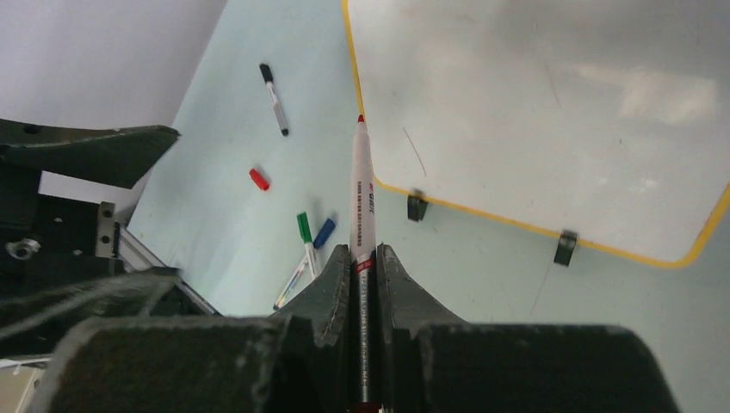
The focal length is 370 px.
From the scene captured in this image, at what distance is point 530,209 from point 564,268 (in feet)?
0.226

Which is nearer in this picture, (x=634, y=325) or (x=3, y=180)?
(x=3, y=180)

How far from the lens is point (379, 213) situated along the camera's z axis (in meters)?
0.449

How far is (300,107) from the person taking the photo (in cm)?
54.4

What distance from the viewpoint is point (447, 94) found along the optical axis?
1.022 ft

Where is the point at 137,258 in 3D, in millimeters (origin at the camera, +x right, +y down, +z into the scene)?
(-415, 91, 660)

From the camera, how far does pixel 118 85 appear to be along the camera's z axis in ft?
2.153

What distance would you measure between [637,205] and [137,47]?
2.560 feet

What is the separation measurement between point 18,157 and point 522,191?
36.2cm

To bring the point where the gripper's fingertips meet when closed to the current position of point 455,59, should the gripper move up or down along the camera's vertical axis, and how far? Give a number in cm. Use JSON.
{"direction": "up", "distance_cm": 13.4}

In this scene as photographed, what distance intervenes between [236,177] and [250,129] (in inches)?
3.14

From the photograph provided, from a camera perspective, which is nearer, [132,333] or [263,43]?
[132,333]

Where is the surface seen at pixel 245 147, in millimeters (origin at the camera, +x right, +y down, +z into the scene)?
(-193, -96, 583)

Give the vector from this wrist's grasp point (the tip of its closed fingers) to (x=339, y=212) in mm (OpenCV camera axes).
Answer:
(-36, -11, 328)

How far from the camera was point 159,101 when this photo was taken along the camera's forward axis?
0.722 metres

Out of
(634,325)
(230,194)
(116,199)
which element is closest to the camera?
(634,325)

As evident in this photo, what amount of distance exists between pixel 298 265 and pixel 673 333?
393 mm

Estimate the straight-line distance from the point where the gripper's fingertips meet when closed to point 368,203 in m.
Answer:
0.019

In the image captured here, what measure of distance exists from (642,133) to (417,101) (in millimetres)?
172

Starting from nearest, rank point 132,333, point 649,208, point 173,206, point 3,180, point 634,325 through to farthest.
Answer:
point 132,333, point 3,180, point 649,208, point 634,325, point 173,206

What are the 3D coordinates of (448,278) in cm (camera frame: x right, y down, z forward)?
(8.6, 7.5, 39.5)

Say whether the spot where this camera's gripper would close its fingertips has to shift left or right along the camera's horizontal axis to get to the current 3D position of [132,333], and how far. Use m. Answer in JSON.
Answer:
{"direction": "left", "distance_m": 0.021}

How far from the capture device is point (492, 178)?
0.336 meters

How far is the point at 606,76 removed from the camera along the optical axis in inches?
9.37

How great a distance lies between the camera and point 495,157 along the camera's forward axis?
1.055 ft

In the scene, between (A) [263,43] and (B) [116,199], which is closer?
(A) [263,43]

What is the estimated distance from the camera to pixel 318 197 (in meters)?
0.496
